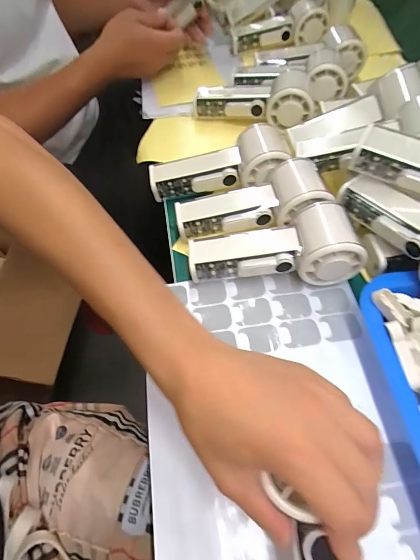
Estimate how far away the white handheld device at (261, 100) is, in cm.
42.9
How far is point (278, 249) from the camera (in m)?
0.277
